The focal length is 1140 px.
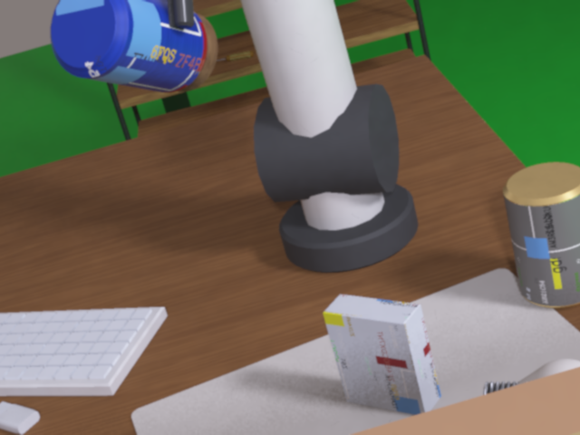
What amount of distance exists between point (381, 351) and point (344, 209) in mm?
273

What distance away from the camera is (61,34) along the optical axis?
0.74 metres

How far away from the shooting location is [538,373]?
0.84 metres

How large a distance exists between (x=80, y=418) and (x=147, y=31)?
1.415 ft

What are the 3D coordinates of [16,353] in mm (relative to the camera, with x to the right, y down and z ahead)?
(-271, 135, 1131)

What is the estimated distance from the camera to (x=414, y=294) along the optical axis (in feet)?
3.54

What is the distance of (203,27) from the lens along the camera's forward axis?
2.644 ft

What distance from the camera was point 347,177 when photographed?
111.3cm

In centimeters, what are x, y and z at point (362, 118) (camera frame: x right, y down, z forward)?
(7.0, -9.5, 109.4)

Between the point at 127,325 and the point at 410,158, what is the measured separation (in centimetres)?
41.7

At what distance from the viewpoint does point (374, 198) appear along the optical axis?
1162mm

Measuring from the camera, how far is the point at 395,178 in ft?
3.83

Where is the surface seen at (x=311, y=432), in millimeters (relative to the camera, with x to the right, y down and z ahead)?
(17, 175, 930)

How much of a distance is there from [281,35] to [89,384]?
14.50 inches

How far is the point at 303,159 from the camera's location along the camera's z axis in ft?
3.66

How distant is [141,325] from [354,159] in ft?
0.87

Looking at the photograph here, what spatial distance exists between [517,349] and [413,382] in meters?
0.12

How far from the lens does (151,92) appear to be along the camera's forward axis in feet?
7.86
